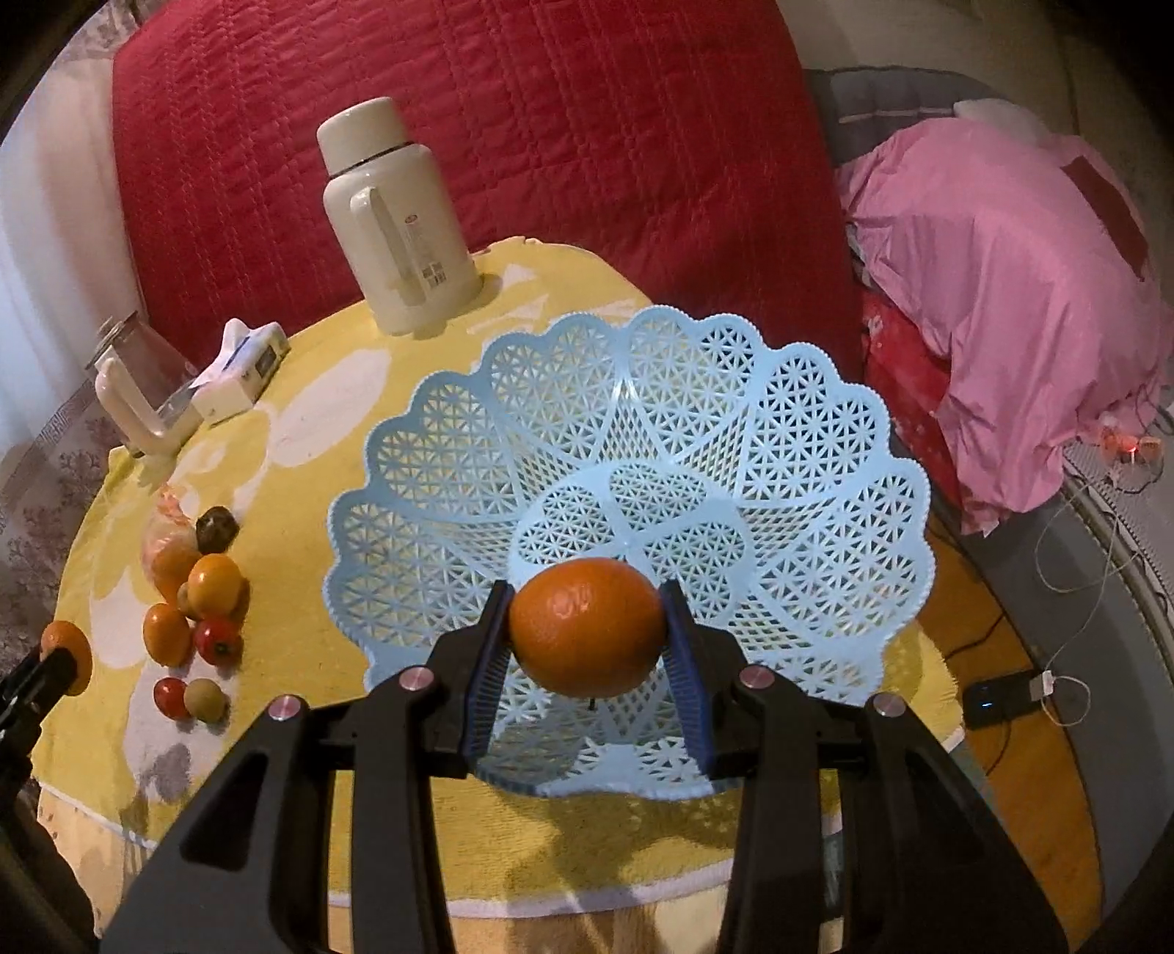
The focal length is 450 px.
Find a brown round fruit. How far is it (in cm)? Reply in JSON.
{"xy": [588, 621], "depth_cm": 9.7}
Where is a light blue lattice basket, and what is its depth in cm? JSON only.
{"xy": [690, 452], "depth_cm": 21.7}
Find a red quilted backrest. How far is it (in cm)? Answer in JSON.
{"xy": [650, 133], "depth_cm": 72.8}
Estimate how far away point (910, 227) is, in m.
0.714
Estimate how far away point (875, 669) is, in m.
0.089
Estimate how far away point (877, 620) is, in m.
0.107
